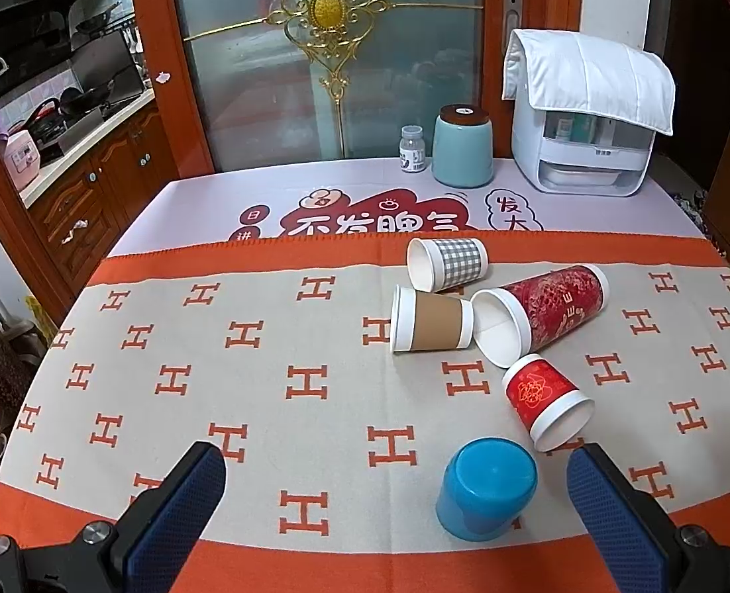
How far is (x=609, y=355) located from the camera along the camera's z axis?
44.6 centimetres

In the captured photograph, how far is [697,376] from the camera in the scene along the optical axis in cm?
40.0

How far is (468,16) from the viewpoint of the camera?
68.1 cm

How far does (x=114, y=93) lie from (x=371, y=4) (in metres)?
1.901

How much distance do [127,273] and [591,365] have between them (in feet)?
2.503

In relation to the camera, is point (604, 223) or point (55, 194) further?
point (55, 194)

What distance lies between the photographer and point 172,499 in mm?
83

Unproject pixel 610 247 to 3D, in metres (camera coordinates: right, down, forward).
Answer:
(0.411, -0.090, 0.596)

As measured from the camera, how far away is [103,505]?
1.167 feet

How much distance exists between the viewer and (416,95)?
32.50 inches

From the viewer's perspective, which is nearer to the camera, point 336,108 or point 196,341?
point 196,341

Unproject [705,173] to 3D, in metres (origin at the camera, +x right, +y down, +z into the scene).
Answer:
(2.540, -1.020, 2.179)

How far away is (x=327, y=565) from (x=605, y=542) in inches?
12.21

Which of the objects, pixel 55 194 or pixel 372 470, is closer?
pixel 372 470

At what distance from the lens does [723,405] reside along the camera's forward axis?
1.185ft

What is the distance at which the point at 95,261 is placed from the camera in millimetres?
1544

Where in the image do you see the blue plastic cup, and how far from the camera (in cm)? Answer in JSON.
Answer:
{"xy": [485, 499], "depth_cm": 25.2}

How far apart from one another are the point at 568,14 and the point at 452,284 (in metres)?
0.646
